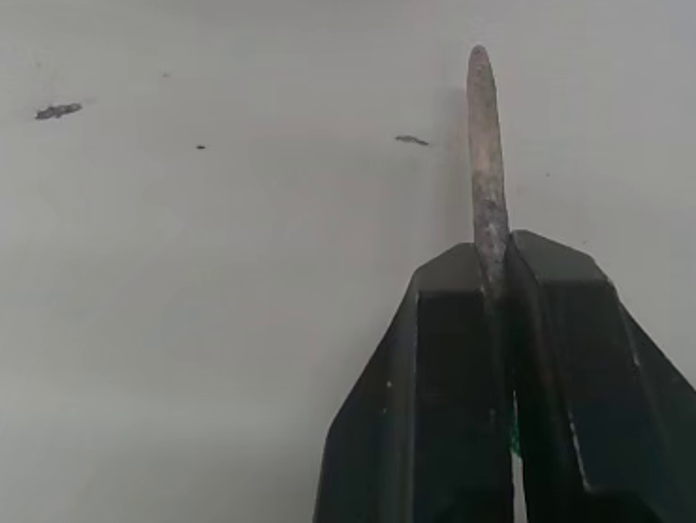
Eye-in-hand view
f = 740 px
### How far back from the lens is the point at (72, 285) (millimetres)? Number only.
116

### From the camera, how far is the point at (328, 40) (millimetres)? Number only.
136

### Distance between the point at (401, 256) and the point at (94, 202) please
Measure in millimetres. Number only.
50

### distance the point at (10, 117) and the point at (328, 40)
Measure in millimetres. Number only.
56

### Find the distance between the point at (72, 285) and the point at (627, 183). Measure in millimetres. Number only.
91

### What depth does the camera see the point at (94, 202) at (millimetres)? Number only.
122

### Need depth of the point at (330, 330) from the camera. Measure in millimetres. Number only.
113

